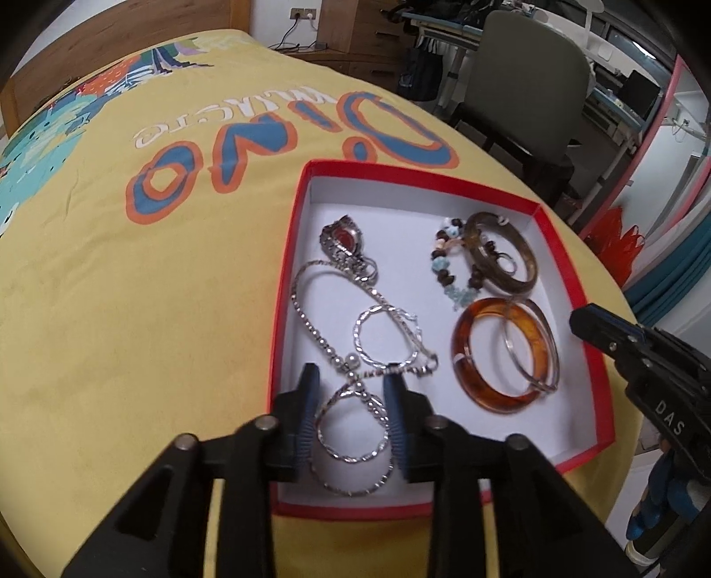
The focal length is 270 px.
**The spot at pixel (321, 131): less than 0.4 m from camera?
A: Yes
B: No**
A

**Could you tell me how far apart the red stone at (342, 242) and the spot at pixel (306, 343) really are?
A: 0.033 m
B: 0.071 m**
B

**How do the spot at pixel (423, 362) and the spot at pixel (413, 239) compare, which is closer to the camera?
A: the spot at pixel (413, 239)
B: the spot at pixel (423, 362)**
B

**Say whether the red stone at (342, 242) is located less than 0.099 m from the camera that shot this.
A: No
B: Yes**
A

